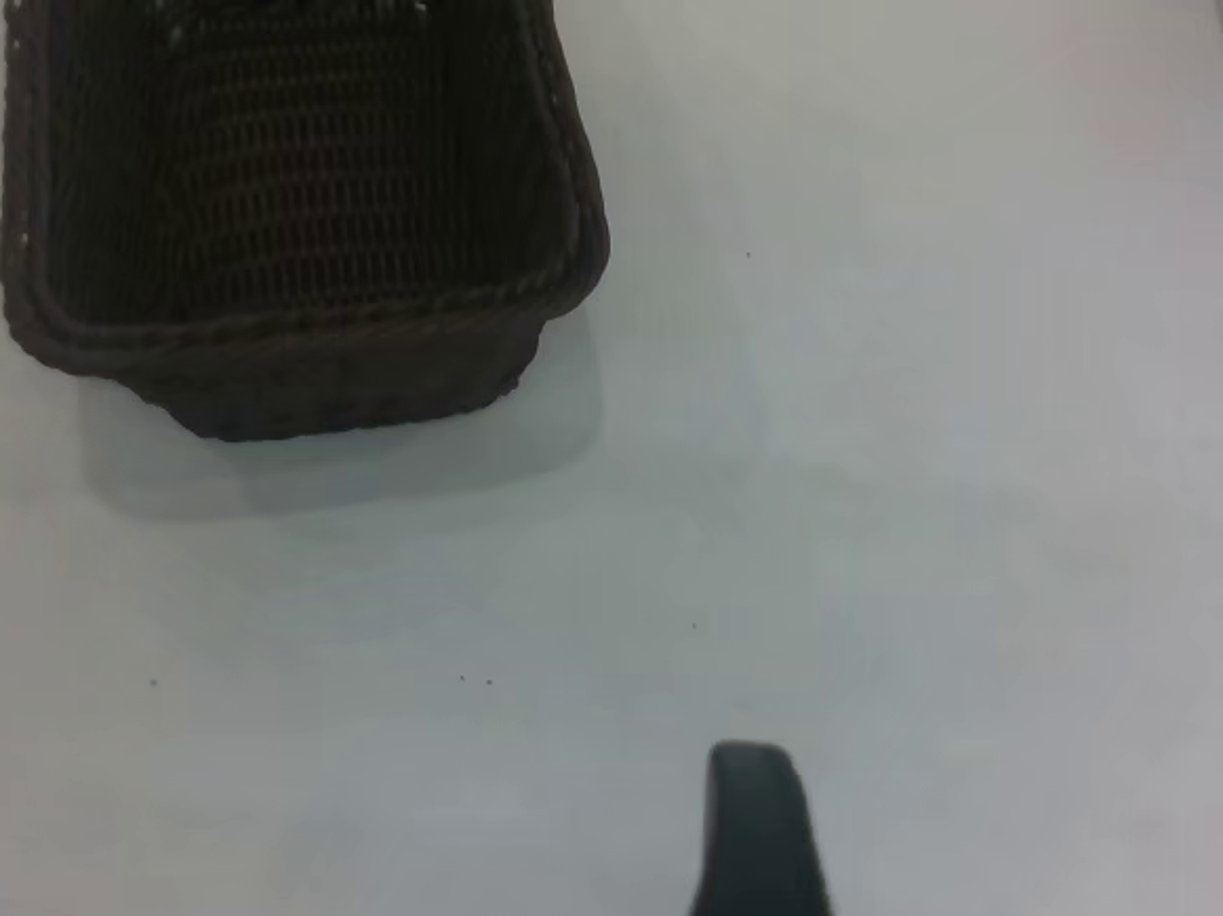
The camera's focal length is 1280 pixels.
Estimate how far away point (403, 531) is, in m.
0.493
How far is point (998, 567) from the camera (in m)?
0.500
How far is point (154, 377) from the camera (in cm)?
41.0
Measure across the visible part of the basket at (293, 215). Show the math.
True span ≈ 19.4 cm
Edges: (3, 220), (605, 220)
Apparent span = 605 - 3 = 602 px
